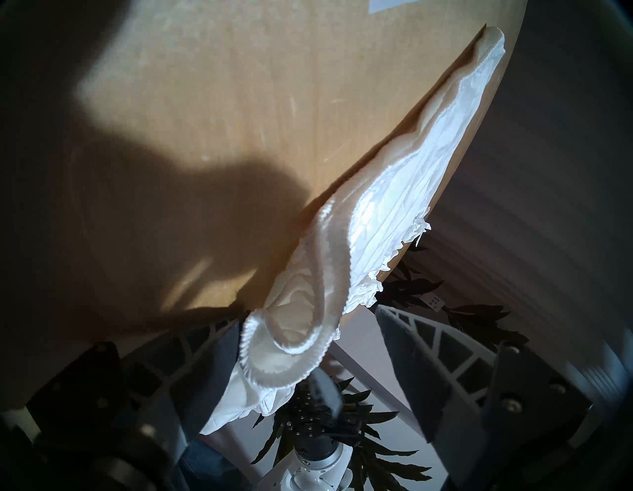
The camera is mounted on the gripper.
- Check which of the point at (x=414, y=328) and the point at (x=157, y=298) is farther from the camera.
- the point at (x=414, y=328)
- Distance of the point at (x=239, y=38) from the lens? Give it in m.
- 0.04 metres
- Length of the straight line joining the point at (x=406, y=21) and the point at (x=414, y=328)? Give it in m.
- 0.11 metres
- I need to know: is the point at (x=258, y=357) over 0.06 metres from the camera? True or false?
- true
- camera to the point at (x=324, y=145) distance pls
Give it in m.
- 0.08 metres
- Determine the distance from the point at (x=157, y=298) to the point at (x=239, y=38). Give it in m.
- 0.07 metres
